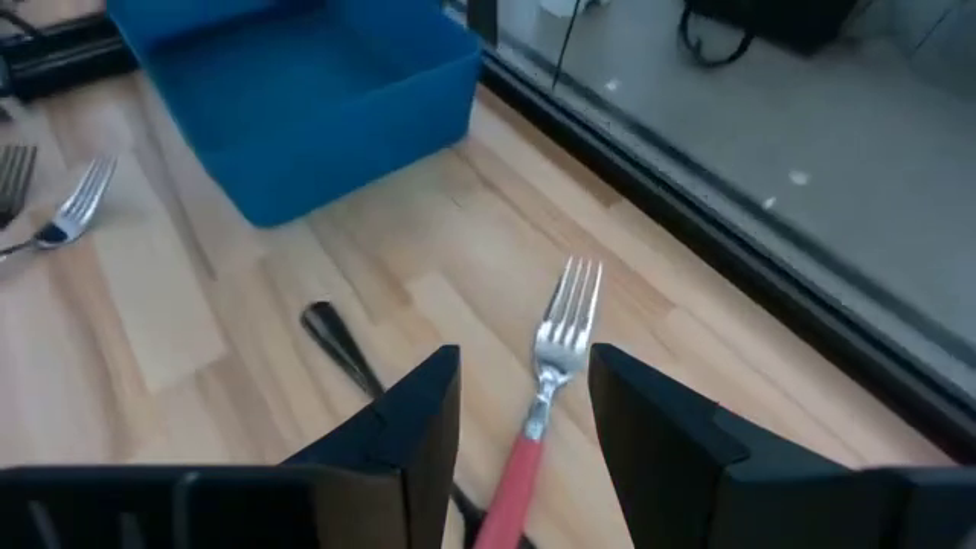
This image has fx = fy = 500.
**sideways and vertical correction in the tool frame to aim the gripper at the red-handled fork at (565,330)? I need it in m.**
0.033 m to the right, 0.066 m down

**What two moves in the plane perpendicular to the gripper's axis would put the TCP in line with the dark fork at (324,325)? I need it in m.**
0.098 m to the left, 0.063 m down

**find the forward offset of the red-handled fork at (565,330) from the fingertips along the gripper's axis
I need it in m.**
approx. 0.147 m

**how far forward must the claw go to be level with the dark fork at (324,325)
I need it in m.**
approx. 0.146 m

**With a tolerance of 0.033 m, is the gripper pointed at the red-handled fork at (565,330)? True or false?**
false

